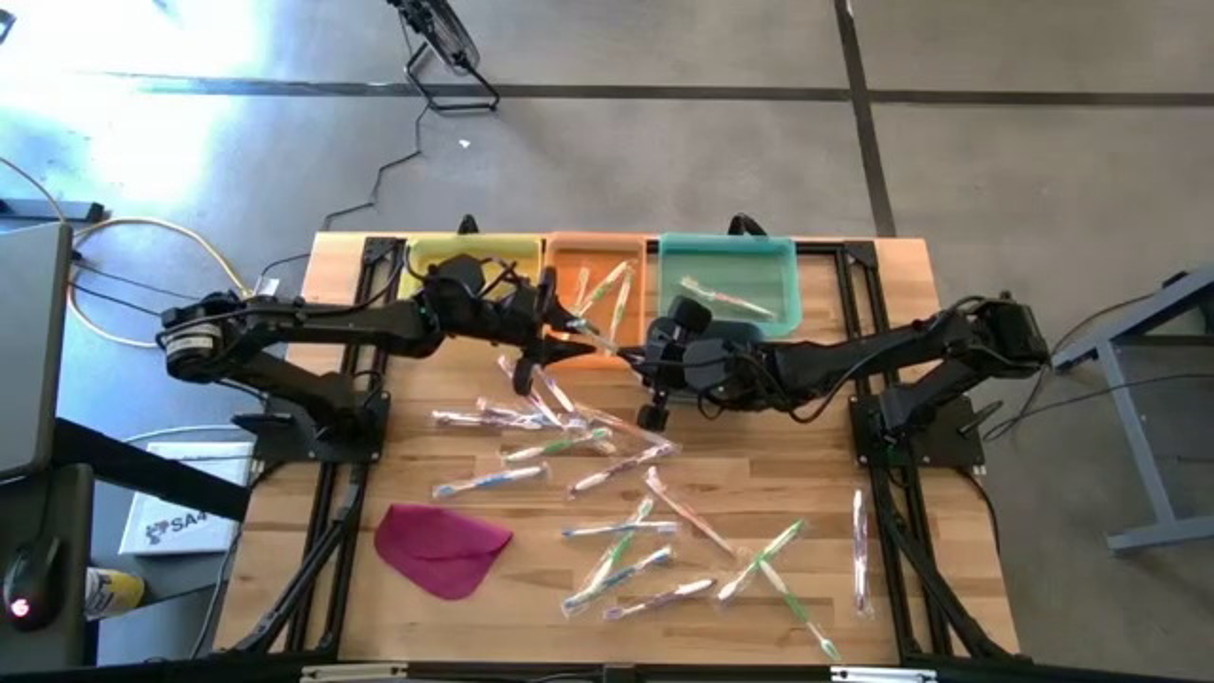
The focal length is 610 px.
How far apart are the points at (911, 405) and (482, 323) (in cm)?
62.7
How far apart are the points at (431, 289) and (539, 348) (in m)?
0.158
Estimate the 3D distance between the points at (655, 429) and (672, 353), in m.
0.118
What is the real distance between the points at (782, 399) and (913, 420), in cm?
29.7
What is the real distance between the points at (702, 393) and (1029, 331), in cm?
37.4
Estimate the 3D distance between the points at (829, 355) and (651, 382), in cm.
21.6
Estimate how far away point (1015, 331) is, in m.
0.677
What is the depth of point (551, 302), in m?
0.842
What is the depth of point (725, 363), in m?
0.693
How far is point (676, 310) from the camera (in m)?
0.815
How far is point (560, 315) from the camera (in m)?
0.831
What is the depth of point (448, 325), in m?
0.818
